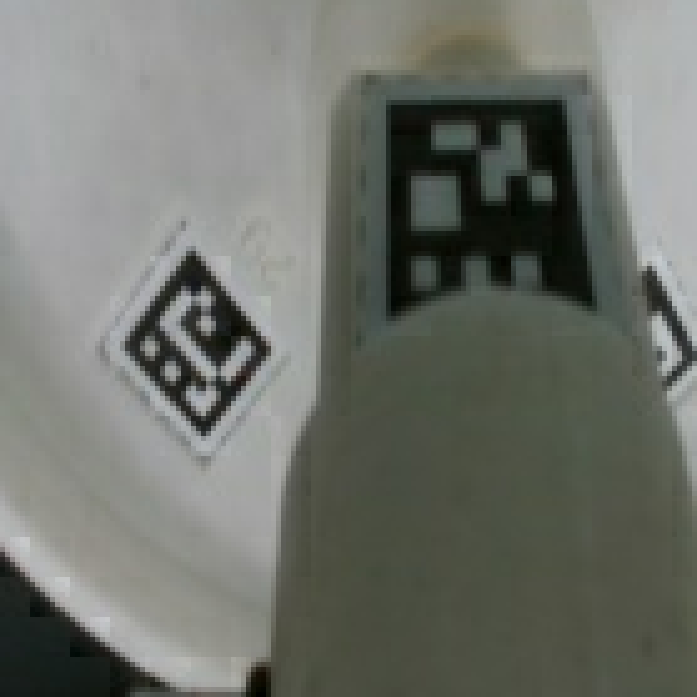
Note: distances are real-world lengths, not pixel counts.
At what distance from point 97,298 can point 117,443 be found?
2.1 centimetres

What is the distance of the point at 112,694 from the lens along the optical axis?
0.683 feet

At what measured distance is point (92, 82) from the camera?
13.9cm

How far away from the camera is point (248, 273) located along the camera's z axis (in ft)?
0.509

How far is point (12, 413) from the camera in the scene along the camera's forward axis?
161 millimetres

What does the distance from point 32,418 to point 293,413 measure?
0.050m

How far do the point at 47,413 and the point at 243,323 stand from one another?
0.040m

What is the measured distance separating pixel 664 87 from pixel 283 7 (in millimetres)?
70

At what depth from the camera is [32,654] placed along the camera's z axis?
0.202m

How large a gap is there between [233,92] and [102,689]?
10.8 centimetres

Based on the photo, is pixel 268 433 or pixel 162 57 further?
pixel 268 433

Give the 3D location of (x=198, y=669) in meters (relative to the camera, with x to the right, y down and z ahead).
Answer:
(-0.033, 0.040, 0.180)

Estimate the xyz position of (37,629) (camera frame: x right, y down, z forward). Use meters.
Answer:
(-0.073, 0.037, 0.198)

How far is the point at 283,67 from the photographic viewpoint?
137mm

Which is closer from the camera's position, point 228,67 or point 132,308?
point 228,67

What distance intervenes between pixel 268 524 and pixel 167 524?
0.070 ft

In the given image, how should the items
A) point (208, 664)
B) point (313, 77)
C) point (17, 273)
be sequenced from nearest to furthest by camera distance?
1. point (313, 77)
2. point (17, 273)
3. point (208, 664)

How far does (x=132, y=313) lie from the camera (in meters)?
0.160

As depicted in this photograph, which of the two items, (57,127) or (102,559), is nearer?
(57,127)

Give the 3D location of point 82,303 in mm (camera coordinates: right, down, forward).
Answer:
(-50, -5, 159)

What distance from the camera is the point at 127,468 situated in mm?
173

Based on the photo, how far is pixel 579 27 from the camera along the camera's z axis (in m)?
0.130

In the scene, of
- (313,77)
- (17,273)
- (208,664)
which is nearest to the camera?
(313,77)
